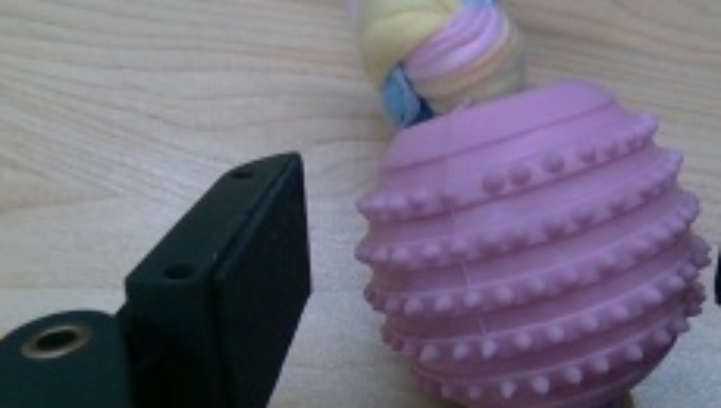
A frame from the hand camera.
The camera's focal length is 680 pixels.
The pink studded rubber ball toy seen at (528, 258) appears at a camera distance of 9.1 centimetres.
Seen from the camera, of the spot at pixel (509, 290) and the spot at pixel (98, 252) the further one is the spot at pixel (98, 252).
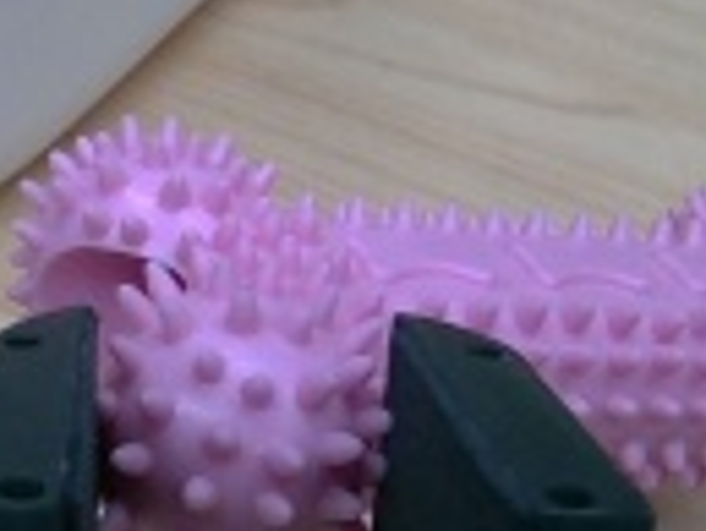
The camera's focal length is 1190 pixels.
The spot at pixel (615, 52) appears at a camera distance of 26.8 centimetres.
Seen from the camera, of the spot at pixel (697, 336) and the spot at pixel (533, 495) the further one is the spot at pixel (697, 336).
